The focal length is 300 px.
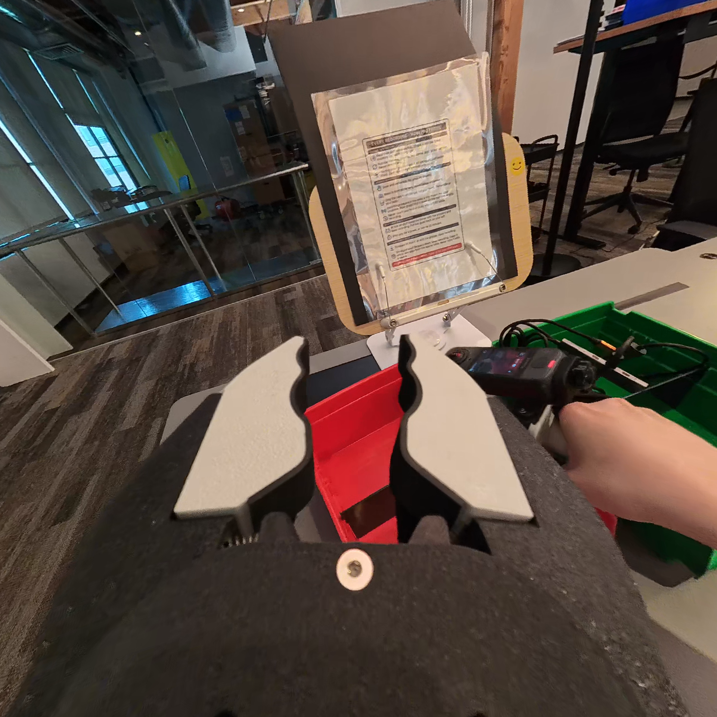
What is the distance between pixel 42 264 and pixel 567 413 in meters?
4.734

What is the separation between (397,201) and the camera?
439 millimetres

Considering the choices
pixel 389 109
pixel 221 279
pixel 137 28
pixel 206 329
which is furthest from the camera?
pixel 137 28

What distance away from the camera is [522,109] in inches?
160.96

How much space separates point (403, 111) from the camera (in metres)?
0.405

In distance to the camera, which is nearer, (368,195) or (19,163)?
(368,195)

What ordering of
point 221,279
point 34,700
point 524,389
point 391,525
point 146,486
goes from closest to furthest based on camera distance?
point 34,700 → point 146,486 → point 524,389 → point 391,525 → point 221,279

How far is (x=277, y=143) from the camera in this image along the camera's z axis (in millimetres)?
4129

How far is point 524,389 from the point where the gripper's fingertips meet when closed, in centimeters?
15.9

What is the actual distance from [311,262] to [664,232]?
269.7 centimetres

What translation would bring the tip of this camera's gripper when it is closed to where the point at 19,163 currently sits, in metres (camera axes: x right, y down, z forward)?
(-3.969, -2.273, 3.380)

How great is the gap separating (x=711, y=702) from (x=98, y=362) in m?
3.287

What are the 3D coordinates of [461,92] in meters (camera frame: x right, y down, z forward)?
(0.139, -0.361, 0.409)

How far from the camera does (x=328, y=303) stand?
2445mm

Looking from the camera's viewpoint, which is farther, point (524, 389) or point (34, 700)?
point (524, 389)

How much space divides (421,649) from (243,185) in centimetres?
319.1

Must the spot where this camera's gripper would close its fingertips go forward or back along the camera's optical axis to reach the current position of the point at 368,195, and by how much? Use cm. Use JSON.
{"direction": "forward", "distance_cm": 28.5}

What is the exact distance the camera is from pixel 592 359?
396 millimetres

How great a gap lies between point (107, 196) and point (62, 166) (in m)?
0.555

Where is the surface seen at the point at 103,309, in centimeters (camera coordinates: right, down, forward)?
(-291.2, -55.6, 343.2)

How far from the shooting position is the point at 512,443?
7.7 centimetres

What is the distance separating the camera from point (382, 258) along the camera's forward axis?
45.9cm

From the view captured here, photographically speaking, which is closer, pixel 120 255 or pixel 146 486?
pixel 146 486

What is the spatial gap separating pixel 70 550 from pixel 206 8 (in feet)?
20.897

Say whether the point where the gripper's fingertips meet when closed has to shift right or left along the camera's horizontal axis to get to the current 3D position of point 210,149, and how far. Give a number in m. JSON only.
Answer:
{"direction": "left", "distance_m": 2.330}

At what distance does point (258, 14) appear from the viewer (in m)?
4.022

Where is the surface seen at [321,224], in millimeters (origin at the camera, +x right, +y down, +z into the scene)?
(-53, -192, 432)
